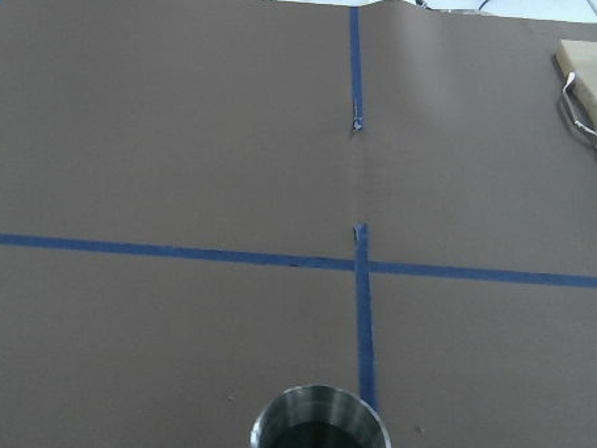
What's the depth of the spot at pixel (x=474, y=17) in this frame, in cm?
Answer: approx. 70.0 centimeters
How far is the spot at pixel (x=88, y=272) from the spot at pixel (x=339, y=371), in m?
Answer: approx. 0.178 meters
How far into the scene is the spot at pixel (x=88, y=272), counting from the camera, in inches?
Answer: approx. 16.0 inches
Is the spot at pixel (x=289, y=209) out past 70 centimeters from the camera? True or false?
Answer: false
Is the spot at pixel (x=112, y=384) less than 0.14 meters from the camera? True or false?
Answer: false
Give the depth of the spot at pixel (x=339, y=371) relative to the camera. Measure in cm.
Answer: approx. 36.3 centimeters
